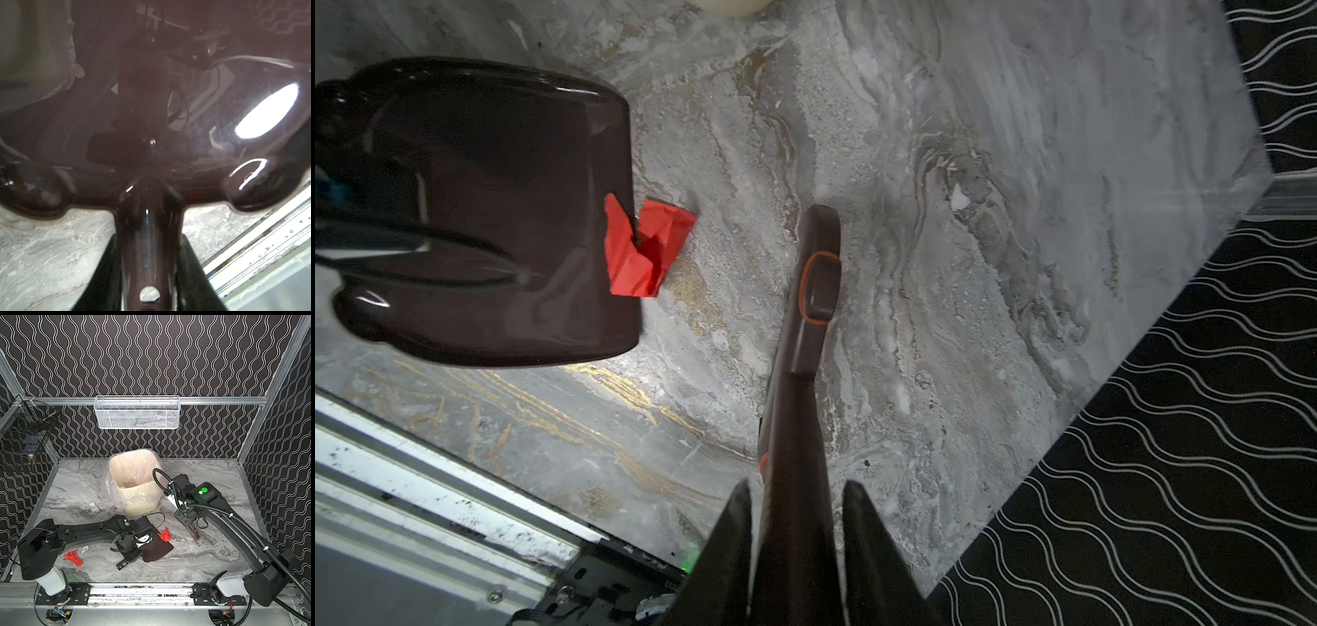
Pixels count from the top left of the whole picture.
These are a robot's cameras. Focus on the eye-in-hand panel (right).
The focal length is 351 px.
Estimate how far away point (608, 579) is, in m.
0.283
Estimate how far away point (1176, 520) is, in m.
0.338
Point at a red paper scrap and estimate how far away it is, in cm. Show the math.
Location: (645, 249)
Opposite edges: (637, 297), (652, 201)
Span in the image = √((652 − 637)² + (297 − 201)²) = 97 px
Physical span ≈ 6.5 cm
Distance = focal length × physical span / span in the image = 351 × 6.5 / 97 = 23.5 cm
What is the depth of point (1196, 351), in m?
0.412
